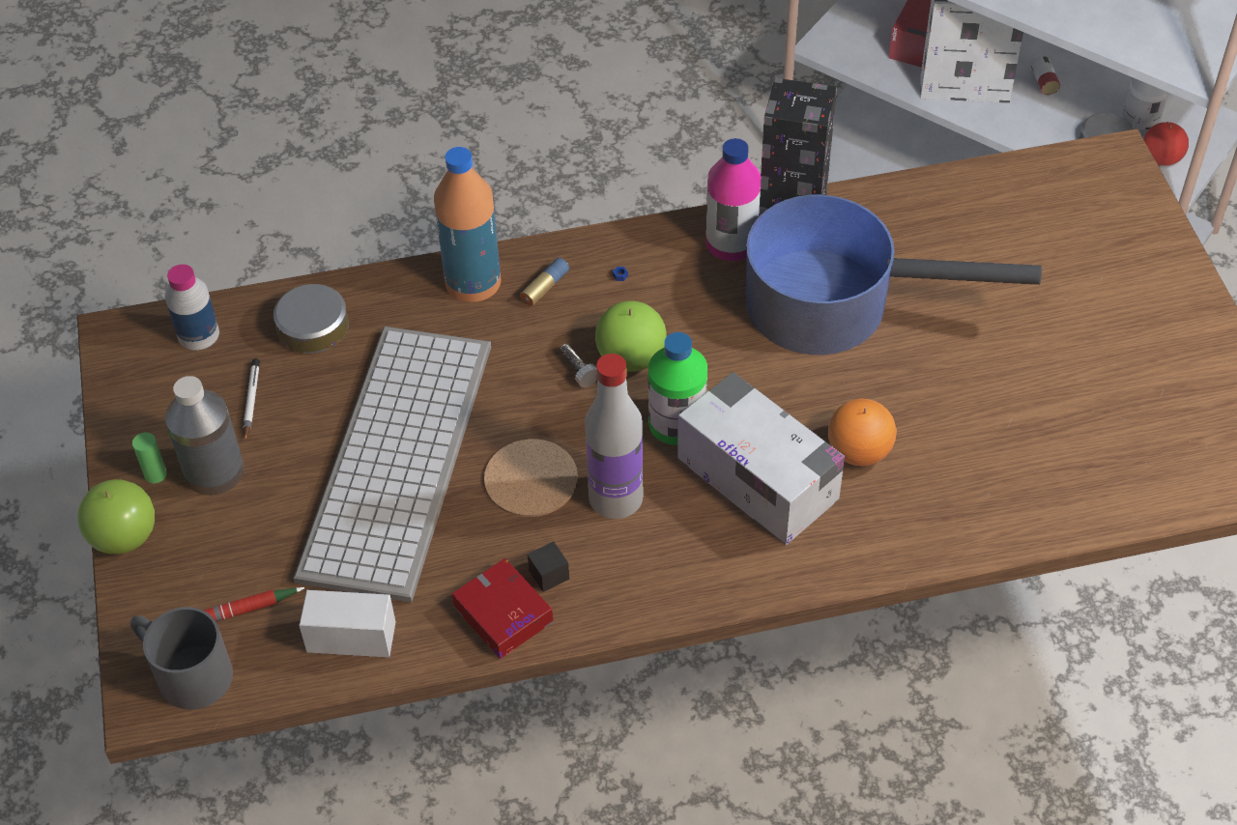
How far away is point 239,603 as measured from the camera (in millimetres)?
2012

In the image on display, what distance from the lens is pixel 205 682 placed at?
1923 mm

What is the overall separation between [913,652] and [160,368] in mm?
1258

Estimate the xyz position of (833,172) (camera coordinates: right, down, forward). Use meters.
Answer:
(0.395, -0.441, 3.495)

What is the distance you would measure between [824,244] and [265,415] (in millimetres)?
699

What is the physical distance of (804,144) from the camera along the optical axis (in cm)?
220.8

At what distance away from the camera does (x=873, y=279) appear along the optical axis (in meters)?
2.289

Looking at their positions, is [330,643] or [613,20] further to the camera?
[613,20]

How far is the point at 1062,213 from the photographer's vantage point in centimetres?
235.6

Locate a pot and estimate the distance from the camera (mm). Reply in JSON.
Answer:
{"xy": [837, 267], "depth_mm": 2302}

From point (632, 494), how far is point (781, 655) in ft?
2.981

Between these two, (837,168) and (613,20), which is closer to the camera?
(837,168)

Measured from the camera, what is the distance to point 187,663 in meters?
1.982

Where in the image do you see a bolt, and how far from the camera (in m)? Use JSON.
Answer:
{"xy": [584, 371], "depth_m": 2.181}

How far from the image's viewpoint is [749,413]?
2070 mm

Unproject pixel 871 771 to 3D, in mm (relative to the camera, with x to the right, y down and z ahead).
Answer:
(368, 523, 2774)

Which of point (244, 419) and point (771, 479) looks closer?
point (771, 479)

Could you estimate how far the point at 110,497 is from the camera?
6.650ft

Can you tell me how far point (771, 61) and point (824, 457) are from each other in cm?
182.6
